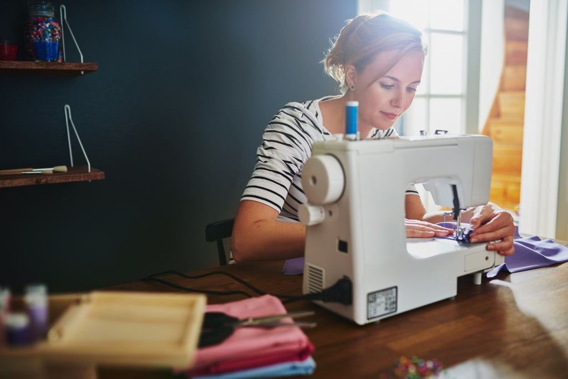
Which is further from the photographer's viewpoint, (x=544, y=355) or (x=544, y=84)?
(x=544, y=84)

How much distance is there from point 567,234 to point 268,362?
290cm

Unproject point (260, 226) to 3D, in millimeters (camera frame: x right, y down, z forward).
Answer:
(-68, 105, 1323)

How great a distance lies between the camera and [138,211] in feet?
7.20

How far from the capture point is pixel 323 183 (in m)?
0.89

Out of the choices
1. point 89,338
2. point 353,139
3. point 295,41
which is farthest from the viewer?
point 295,41

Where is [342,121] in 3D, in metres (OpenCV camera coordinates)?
(0.21, -0.25, 1.66)

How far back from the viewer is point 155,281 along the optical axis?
1.15 metres

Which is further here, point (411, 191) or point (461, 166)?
point (411, 191)

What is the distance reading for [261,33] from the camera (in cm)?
241

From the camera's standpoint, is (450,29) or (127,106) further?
(450,29)

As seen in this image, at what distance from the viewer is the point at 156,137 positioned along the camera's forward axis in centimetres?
219

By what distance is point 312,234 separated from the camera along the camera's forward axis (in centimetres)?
99

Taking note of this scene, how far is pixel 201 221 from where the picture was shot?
7.79ft

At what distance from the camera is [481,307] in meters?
0.99

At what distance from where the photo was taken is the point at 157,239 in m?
2.27

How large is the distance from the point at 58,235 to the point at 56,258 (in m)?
0.10

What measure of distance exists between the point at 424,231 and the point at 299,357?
56 centimetres

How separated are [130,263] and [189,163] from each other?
22.1 inches

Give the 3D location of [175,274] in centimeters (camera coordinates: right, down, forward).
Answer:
(-29, 23, 121)

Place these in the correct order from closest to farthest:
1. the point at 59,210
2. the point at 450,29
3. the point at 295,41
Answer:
the point at 59,210
the point at 295,41
the point at 450,29

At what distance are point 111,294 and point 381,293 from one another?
0.52 meters

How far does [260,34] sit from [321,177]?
5.66 feet
